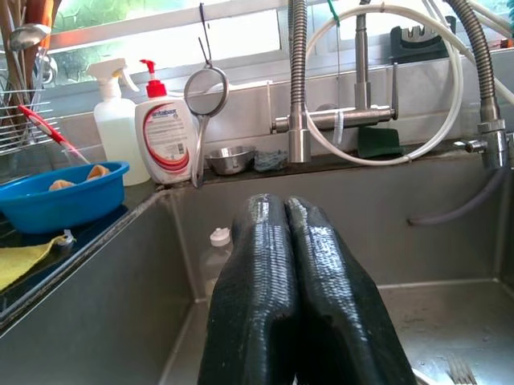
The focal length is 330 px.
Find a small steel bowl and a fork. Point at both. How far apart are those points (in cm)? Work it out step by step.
Small steel bowl: at (229, 160), depth ≈ 50.4 cm
Fork: at (461, 373), depth ≈ 39.3 cm
Offset in the image plane ≈ 39.5 cm
Depth offset = 50.4 - 39.3 = 11.1 cm
Total distance = √(offset in the image plane² + depth offset²) = √(39.5² + 11.1²) = 41.0 cm
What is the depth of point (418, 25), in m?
0.518
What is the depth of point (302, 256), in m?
0.068
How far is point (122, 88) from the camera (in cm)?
53.5
